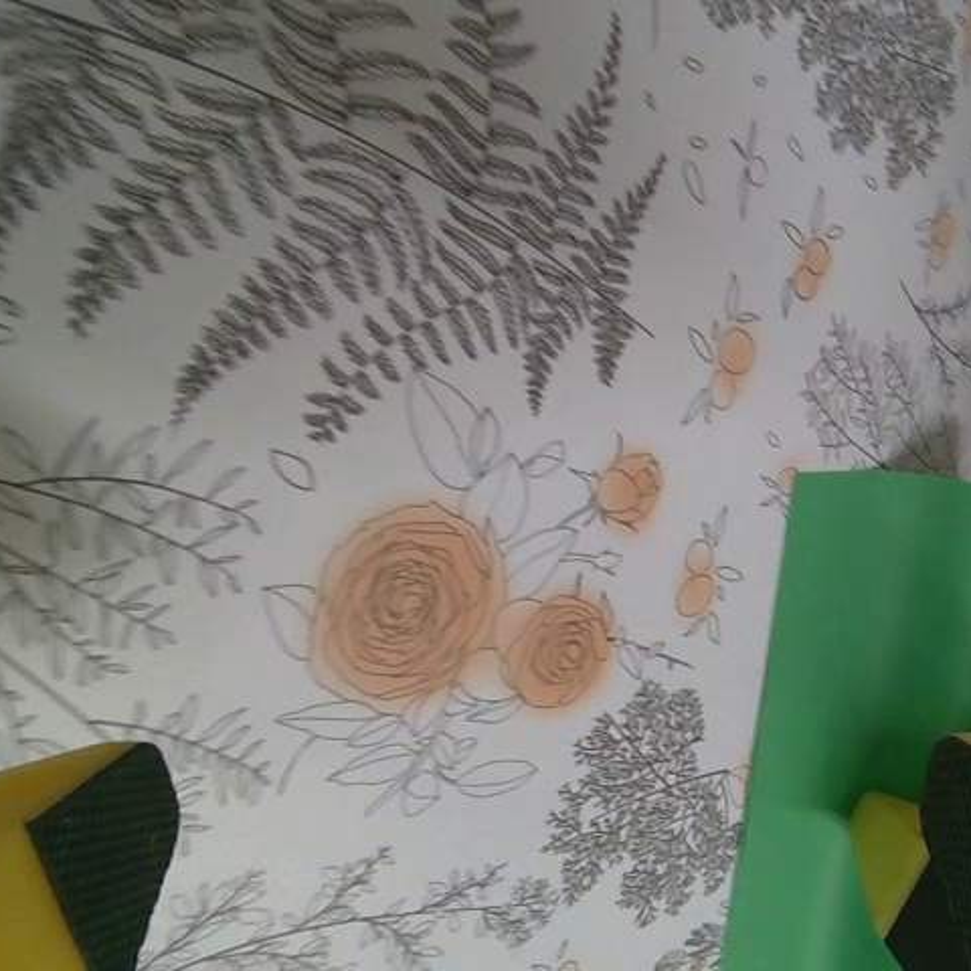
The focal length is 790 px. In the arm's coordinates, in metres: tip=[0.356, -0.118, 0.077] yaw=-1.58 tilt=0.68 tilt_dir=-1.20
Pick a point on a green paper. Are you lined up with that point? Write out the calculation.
Green paper: at (905, 585)
Where the gripper would land if lowered straight down: (336, 620)
Offset right in the picture ≈ 0.164 m
Offset up in the picture ≈ -0.025 m, ignoring height (the point only appears above the landing spot because of the viewpoint)
Picture right, in the arm's axes = (cos(yaw), sin(yaw)) = (cos(-1.58), sin(-1.58)) = (-0.009, -1.000)
Picture up, in the arm's axes = (-sin(yaw), cos(yaw)) = (1.000, -0.009)
Move = offset right × picture right + offset up × picture up = 0.164 × (-0.009, -1.000) + (-0.025) × (1.000, -0.009) = (-0.026, -0.164) m
Goal = tip + move = (0.356, -0.118) + (-0.026, -0.164) = (0.330, -0.282) m
Length of the move = √((-0.026)² + (-0.164)²) = 0.166 m
Lined up (within 0.02 m)? 0.166 ≥ 0.02, so no
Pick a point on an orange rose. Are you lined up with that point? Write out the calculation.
Orange rose: at (411, 587)
Where the gripper would land if lowered straight down: (336, 620)
Offset right in the picture ≈ 0.015 m
Offset up in the picture ≈ 0.002 m
Picture right, in the arm's axes = (cos(yaw), sin(yaw)) = (cos(-1.58), sin(-1.58)) = (-0.009, -1.000)
Picture up, in the arm's axes = (-sin(yaw), cos(yaw)) = (1.000, -0.009)
Move = offset right × picture right + offset up × picture up = 0.015 × (-0.009, -1.000) + 0.002 × (1.000, -0.009) = (0.002, -0.015) m
Goal = tip + move = (0.356, -0.118) + (0.002, -0.015) = (0.358, -0.133) m
Length of the move = √(0.002² + (-0.015)²) = 0.015 m
Lined up (within 0.02 m)? 0.015 < 0.02, so yes
